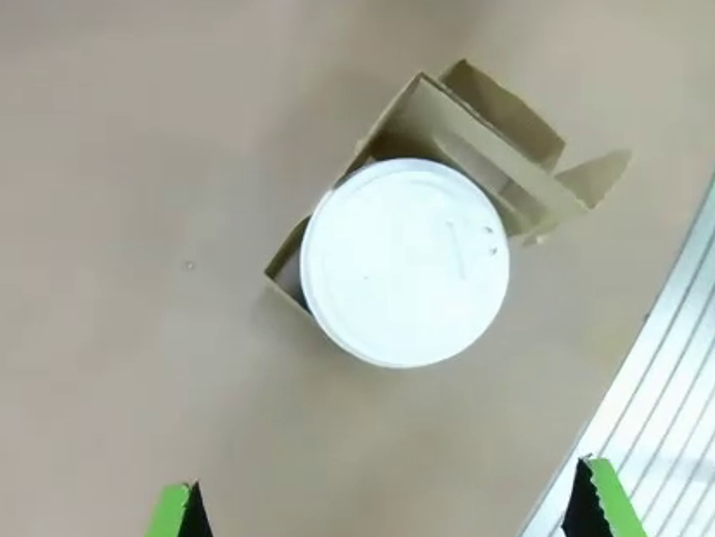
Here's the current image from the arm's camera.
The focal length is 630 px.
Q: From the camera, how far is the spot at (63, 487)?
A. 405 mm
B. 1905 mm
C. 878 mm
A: A
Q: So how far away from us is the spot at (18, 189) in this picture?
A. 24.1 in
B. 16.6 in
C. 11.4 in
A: B
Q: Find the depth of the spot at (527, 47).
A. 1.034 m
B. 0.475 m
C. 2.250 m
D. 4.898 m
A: B
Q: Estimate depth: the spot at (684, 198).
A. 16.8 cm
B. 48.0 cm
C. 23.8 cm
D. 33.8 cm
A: B
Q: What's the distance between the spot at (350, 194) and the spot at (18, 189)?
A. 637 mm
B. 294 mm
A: B
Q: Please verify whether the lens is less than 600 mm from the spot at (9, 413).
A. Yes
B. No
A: A
